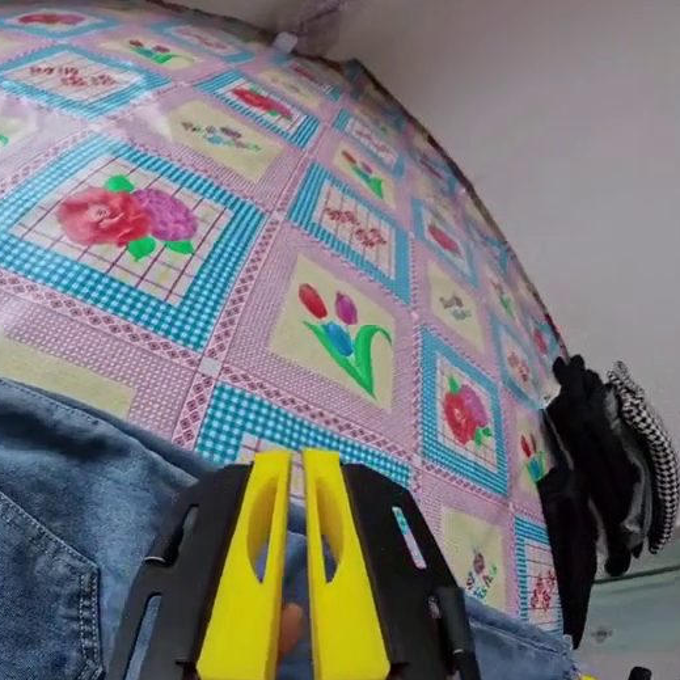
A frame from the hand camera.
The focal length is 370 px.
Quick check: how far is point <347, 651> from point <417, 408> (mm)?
Around 399mm
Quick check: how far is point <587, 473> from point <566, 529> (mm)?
Around 182mm
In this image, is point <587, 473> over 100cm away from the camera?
No
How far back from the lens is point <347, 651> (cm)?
Around 5.2cm
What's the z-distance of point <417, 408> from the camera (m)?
Around 0.440m
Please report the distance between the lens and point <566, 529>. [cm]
Around 57.7cm
